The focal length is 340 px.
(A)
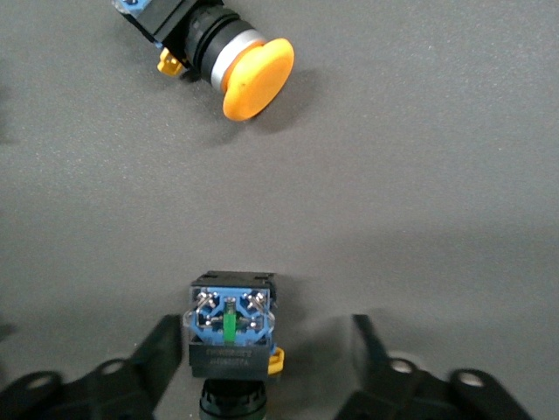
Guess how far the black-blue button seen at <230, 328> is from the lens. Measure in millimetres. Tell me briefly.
Around 134 mm.
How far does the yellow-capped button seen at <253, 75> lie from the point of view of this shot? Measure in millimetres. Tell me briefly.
It's roughly 125 mm from the lens.
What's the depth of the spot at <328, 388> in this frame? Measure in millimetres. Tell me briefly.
About 164 mm.
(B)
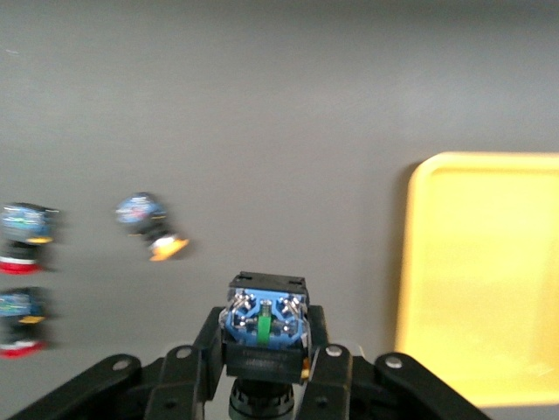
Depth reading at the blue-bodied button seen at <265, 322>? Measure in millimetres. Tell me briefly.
137 mm from the camera.
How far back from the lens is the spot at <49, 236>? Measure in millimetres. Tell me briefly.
The depth is 401 mm.
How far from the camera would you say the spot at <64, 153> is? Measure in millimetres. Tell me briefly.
Its depth is about 390 mm.
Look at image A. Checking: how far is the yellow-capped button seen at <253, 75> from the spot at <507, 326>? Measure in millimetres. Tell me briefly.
approx 161 mm
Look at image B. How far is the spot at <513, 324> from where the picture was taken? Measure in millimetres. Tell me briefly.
464 mm.
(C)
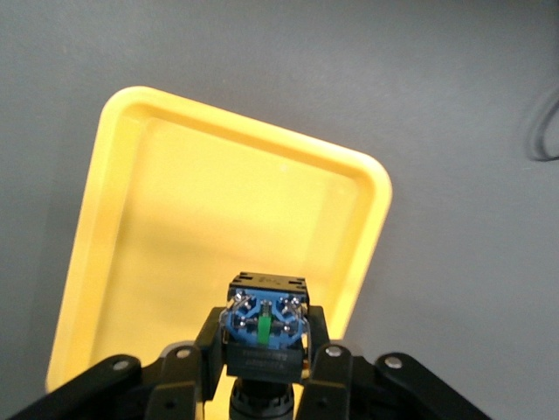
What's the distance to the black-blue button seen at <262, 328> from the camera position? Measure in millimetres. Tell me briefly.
Its depth is about 132 mm.
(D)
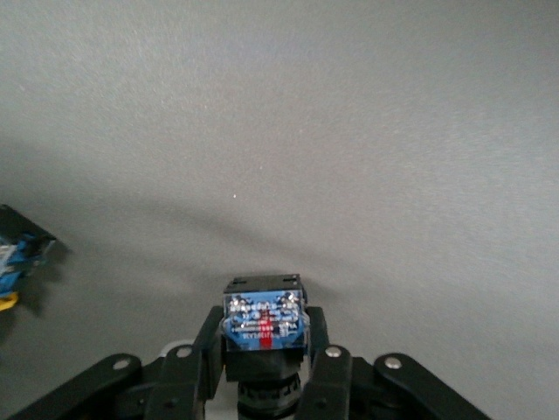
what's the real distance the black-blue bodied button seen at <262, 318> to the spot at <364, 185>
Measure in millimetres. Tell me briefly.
Close to 84 mm.
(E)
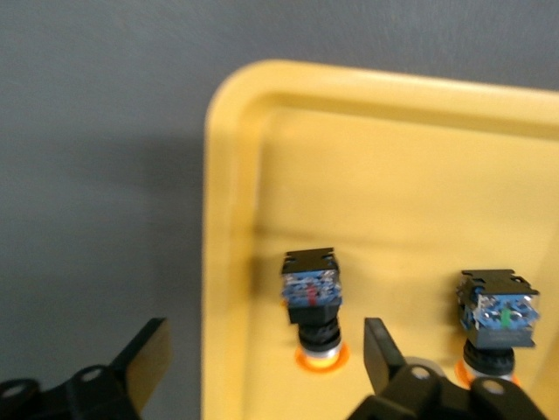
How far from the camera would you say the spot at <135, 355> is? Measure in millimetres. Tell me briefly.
120 mm from the camera.
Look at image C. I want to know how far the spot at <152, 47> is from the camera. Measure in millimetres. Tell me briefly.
Looks like 309 mm.
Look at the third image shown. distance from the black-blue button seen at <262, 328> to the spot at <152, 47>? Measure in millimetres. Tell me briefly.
Somewhere around 287 mm.
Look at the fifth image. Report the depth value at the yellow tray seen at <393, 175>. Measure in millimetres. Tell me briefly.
Around 203 mm.
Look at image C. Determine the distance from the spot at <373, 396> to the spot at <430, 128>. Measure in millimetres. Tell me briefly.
Somewhere around 273 mm.
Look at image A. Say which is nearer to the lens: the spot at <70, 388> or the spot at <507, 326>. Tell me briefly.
The closer one is the spot at <70, 388>.
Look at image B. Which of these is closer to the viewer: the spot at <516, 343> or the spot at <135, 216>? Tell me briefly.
The spot at <135, 216>, it seems.
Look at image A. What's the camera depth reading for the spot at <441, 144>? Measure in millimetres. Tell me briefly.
Roughly 155 mm from the viewpoint.
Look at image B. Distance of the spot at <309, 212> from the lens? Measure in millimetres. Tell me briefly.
422 mm from the camera.
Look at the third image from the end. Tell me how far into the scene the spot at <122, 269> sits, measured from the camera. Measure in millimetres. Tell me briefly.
I'd say 339 mm.
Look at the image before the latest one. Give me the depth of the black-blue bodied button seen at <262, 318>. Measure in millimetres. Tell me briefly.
The camera is 138 mm from the black-blue bodied button seen at <262, 318>.
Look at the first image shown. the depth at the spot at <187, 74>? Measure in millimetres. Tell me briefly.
About 158 mm from the camera.
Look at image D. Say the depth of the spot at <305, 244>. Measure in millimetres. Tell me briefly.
Maybe 176 mm.
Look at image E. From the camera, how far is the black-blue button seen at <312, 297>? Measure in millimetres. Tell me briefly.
205 mm from the camera.
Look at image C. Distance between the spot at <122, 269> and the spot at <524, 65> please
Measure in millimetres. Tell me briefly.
Roughly 428 mm in a straight line.
